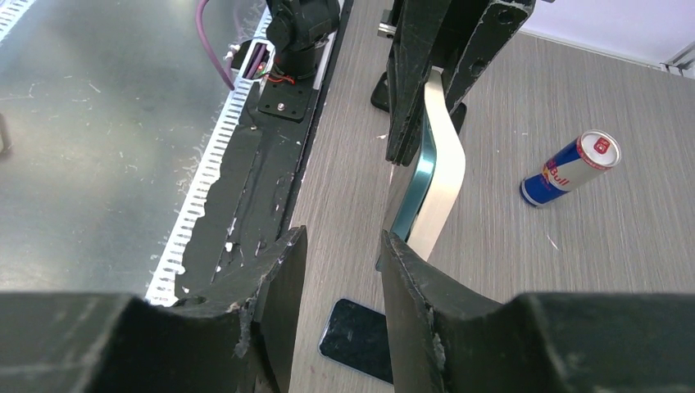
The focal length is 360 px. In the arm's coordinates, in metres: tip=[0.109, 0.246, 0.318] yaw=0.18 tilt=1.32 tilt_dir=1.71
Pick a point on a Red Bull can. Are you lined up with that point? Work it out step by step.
Red Bull can: at (589, 155)
Where the gripper would land if it went straight down: (305, 318)
Gap right in the picture: about 0.318 m
Gap up in the picture: about 0.174 m
Picture right, in the arm's axes = (cos(yaw), sin(yaw)) = (cos(0.18), sin(0.18)) = (0.984, 0.179)
Picture up, in the arm's axes = (-sin(yaw), cos(yaw)) = (-0.179, 0.984)
Move = gap right * picture right + gap up * picture up = 0.318 * (0.984, 0.179) + 0.174 * (-0.179, 0.984) = (0.282, 0.228) m
New position = tip + move = (0.109, 0.246) + (0.282, 0.228) = (0.391, 0.474) m
Length of the move = sqrt(0.282^2 + 0.228^2) = 0.363 m
Lined up (within 0.02 m)? 0.363 >= 0.02, so no
